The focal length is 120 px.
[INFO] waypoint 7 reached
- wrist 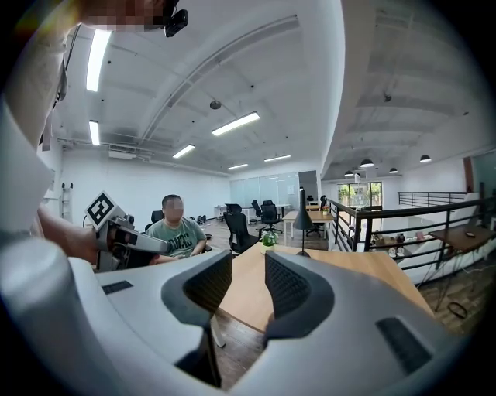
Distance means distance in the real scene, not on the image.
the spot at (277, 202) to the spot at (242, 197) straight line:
6 feet
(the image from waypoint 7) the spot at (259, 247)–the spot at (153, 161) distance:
17 feet
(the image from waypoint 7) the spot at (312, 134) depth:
13 feet
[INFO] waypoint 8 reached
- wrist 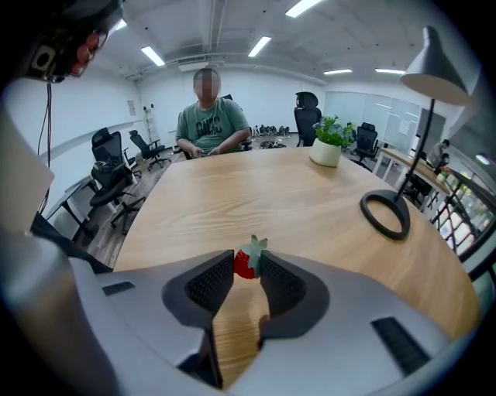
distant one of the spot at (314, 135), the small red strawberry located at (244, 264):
The spot at (314, 135)
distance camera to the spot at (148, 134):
10 feet
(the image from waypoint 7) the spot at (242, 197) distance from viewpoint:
22 feet
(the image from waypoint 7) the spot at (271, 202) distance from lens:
14 feet
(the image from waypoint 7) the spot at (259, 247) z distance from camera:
4 feet
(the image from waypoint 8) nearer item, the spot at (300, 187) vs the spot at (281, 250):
The spot at (281, 250)
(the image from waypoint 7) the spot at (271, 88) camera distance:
7 feet
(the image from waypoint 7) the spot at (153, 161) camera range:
13 feet
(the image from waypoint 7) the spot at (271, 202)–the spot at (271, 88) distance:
11 feet
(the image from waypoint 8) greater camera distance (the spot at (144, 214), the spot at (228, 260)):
The spot at (144, 214)
